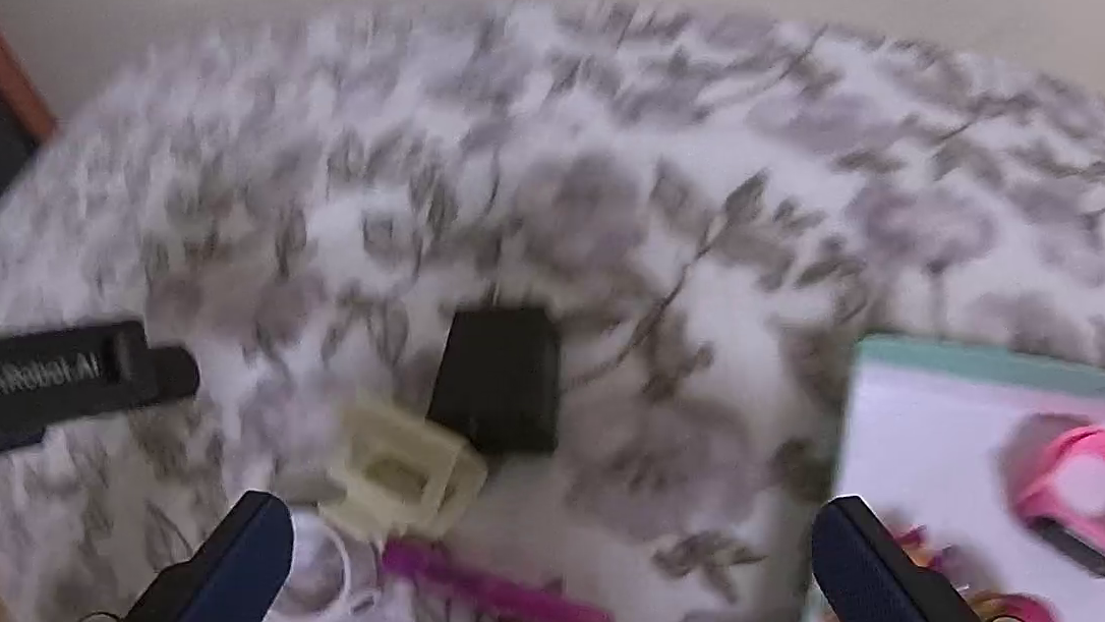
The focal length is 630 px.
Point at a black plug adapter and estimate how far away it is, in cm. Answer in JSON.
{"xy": [501, 376], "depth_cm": 21.8}
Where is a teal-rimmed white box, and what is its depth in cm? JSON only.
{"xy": [933, 411], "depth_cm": 19.4}
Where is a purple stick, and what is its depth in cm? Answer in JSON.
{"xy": [496, 591], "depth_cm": 18.6}
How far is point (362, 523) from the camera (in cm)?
20.4
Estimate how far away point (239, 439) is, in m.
0.263
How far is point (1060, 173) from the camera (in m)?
0.234
